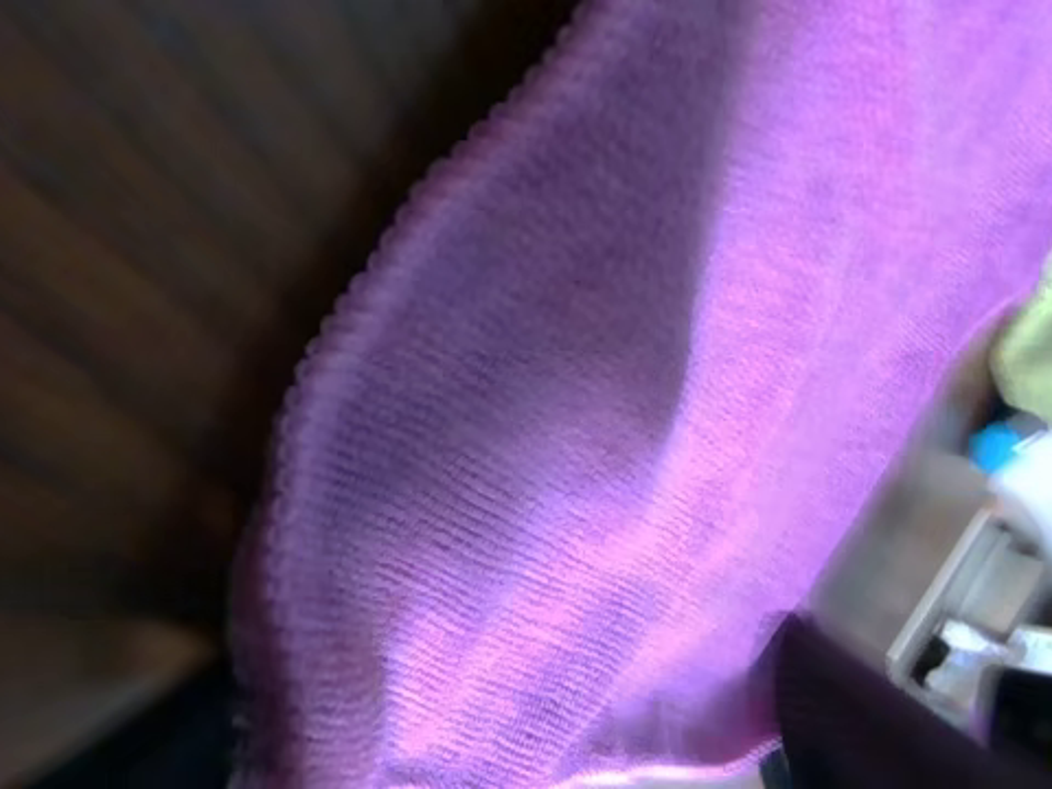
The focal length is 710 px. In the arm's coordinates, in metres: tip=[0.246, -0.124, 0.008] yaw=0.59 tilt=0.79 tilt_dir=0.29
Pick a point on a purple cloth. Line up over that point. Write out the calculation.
Purple cloth: at (700, 261)
Spot straight below the gripper: (415, 557)
Error right in the image ~ 0.065 m
Error up in the image ~ 0.026 m
Image right, in the arm's axes = (cos(yaw), sin(yaw)) = (cos(0.59), sin(0.59)) = (0.831, 0.556)
Image up, in the arm's axes = (-sin(yaw), cos(yaw)) = (-0.556, 0.831)
Move = error right * image right + error up * image up = 0.065 * (0.831, 0.556) + 0.026 * (-0.556, 0.831) = (0.040, 0.058) m
Target = tip + move = (0.246, -0.124) + (0.040, 0.058) = (0.286, -0.066) m
Distance to move = sqrt(0.040**2 + 0.058**2) = 0.070 m
Already lined up (within 0.02 m)? 0.070 >= 0.02, so no
